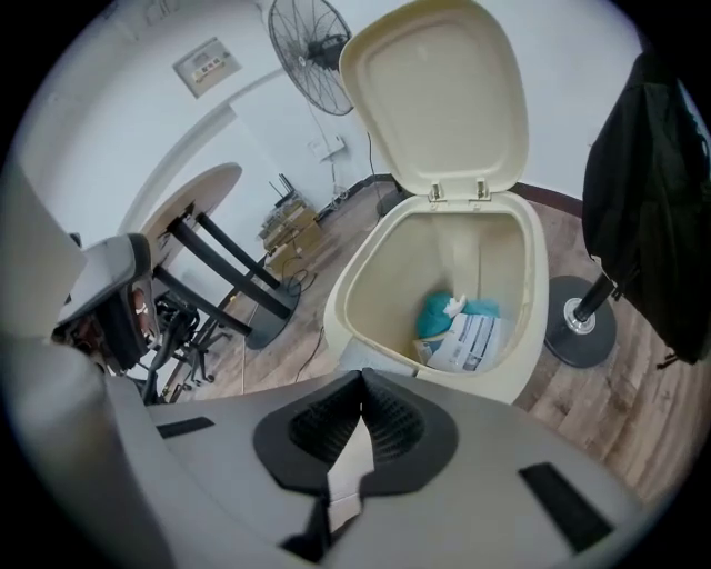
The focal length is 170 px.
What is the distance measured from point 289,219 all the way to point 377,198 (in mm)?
857

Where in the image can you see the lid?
[439, 95]

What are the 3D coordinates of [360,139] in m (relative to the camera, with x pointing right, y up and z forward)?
(0.041, 1.516, 1.430)

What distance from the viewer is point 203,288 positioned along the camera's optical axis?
167.5 cm

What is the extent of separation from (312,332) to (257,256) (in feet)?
4.77

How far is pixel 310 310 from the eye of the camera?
3.125 feet

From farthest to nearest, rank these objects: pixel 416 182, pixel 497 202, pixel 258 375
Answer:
pixel 258 375
pixel 416 182
pixel 497 202

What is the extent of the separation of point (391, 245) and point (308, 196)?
5.904ft

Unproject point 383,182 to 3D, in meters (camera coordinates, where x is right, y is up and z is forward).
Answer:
(0.297, 1.135, 1.676)

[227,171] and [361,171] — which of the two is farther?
[361,171]

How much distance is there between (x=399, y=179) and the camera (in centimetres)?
24.5

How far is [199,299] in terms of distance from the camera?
87.0cm

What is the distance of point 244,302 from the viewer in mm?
1587

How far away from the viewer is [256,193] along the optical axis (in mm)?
1491

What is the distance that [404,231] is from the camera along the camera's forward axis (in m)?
0.27

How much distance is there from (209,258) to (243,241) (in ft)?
3.92

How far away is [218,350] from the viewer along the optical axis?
1.29 m

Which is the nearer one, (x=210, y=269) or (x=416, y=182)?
(x=416, y=182)
